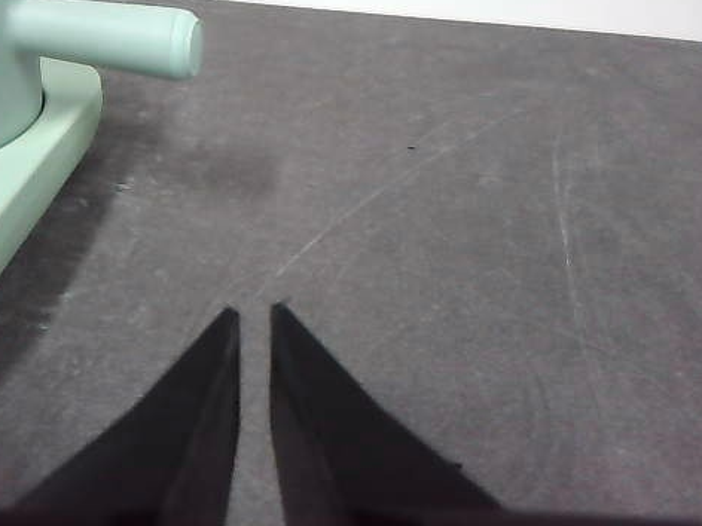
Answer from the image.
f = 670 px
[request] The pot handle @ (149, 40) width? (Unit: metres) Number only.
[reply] 0.028
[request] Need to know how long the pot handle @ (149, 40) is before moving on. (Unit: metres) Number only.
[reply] 0.083
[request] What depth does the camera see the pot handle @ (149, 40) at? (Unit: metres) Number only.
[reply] 0.288
